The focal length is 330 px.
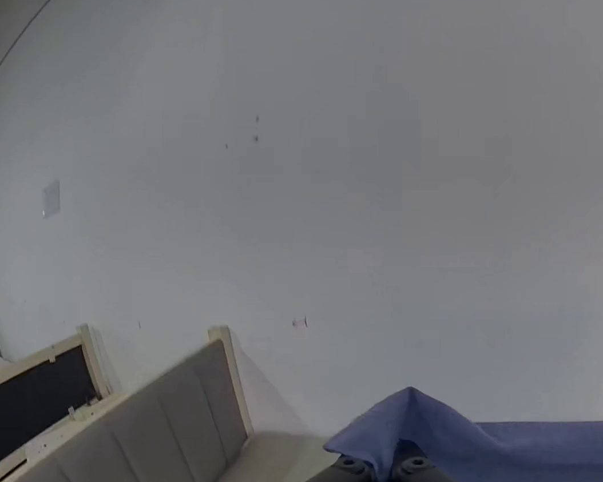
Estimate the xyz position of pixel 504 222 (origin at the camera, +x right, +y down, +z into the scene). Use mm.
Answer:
(490, -64, 695)

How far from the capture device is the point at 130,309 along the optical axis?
122.4 centimetres

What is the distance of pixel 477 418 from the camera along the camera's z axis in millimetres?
736

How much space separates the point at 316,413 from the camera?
93.8cm

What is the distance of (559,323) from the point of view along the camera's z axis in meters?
0.641

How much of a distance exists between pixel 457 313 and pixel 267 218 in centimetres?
58.7

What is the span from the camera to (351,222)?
2.786ft

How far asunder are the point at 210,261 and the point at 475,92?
2.960 ft

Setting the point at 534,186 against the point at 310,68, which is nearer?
the point at 534,186

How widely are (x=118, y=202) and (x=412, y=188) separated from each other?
109.2 centimetres

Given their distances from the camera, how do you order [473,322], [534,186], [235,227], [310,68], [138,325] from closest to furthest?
[534,186] → [473,322] → [310,68] → [235,227] → [138,325]

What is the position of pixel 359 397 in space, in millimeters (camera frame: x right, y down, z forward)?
(160, 462, 877)

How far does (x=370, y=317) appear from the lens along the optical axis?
847 millimetres

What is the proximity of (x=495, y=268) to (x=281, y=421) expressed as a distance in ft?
2.754

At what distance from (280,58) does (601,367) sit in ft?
4.287

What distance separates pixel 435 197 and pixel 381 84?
0.335 metres

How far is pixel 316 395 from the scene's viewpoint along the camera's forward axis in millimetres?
932

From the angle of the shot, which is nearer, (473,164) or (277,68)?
(473,164)

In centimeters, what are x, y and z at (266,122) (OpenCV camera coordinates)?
(-11.3, -34.4, 92.7)

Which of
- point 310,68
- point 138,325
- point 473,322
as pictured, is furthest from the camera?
point 138,325

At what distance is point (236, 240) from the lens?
3.247ft

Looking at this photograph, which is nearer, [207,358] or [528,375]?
[528,375]

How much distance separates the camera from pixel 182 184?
3.474ft
